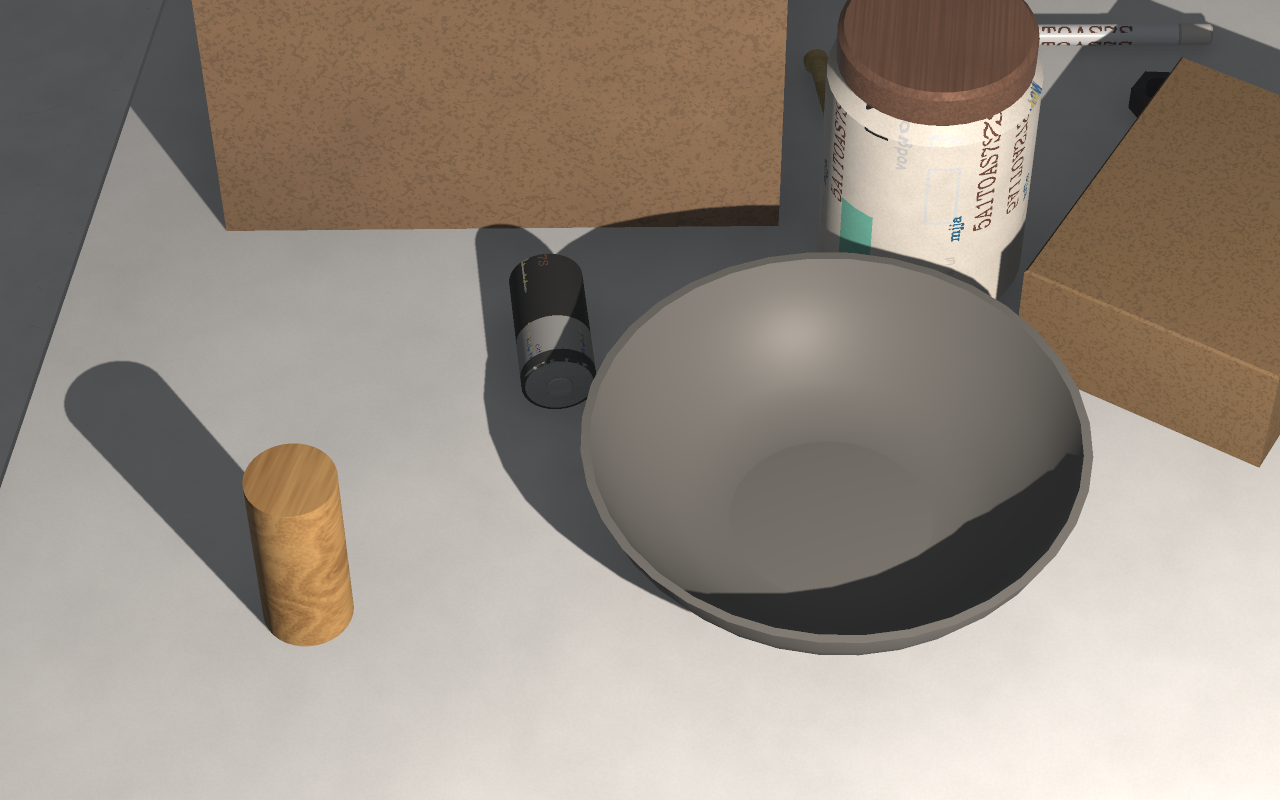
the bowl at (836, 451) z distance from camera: 104.9 centimeters
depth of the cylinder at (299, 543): 96.2 centimeters
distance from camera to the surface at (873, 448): 105.0 centimeters
